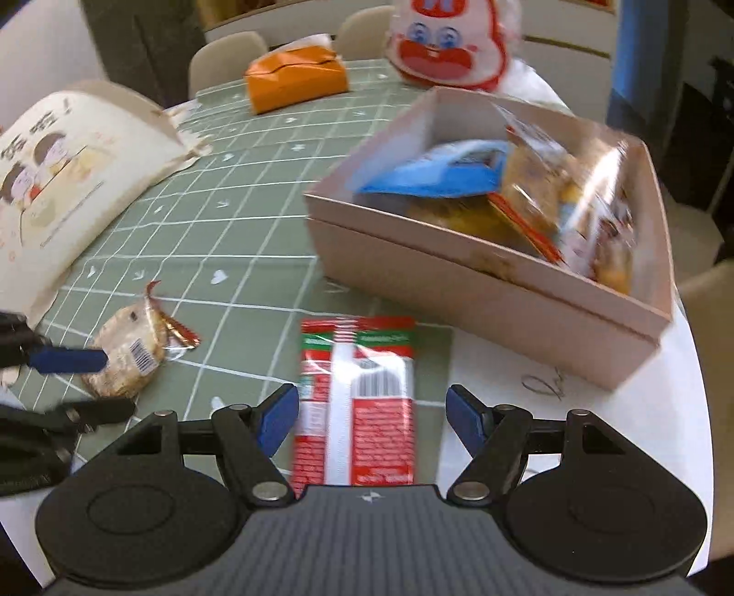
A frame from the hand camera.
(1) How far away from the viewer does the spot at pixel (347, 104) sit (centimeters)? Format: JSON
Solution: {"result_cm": 41.8}
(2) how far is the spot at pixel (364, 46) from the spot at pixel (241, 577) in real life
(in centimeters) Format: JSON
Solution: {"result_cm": 114.6}
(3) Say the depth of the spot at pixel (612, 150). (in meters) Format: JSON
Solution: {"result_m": 0.184}
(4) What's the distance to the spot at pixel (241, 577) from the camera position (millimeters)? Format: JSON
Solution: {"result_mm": 35}
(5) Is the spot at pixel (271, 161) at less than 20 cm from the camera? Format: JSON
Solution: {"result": false}
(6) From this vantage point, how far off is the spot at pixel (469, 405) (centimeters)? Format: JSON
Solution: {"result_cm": 10.5}
